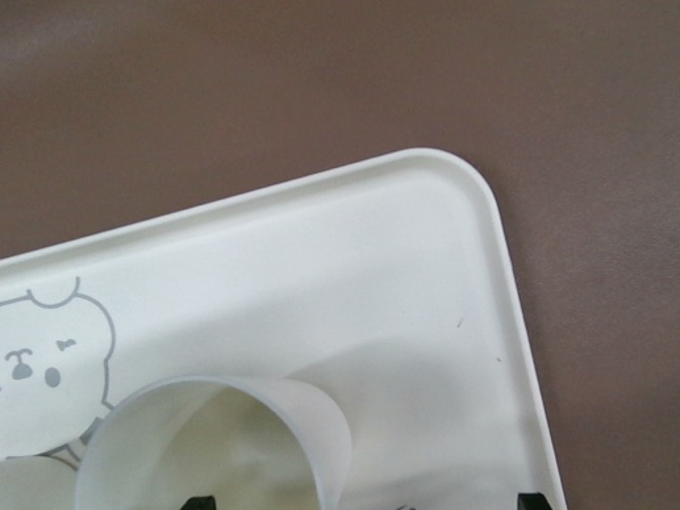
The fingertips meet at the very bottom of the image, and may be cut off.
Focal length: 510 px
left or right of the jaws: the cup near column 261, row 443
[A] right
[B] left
B
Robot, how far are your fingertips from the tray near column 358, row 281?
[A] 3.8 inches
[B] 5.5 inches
A
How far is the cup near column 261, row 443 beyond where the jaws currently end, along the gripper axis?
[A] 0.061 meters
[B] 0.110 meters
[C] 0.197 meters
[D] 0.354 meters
A
